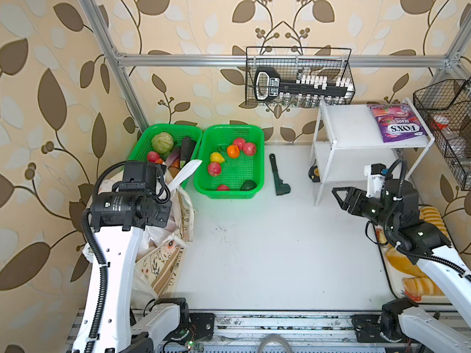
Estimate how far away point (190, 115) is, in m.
1.137
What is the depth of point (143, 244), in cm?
63.1
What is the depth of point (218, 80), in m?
1.004
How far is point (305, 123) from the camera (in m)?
1.180
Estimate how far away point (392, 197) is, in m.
0.560
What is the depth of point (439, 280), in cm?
49.0
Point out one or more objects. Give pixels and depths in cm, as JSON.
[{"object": "orange fruit", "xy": [233, 152], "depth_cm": 113.6}, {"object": "yellow lemon", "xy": [215, 157], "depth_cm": 111.0}, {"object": "dark green pipe wrench", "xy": [282, 188], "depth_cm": 105.3}, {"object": "dark green avocado", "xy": [247, 186], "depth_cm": 99.1}, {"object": "green cabbage", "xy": [162, 142], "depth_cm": 111.9}, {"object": "purple Fox's candy bag", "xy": [395, 122], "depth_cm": 78.8}]
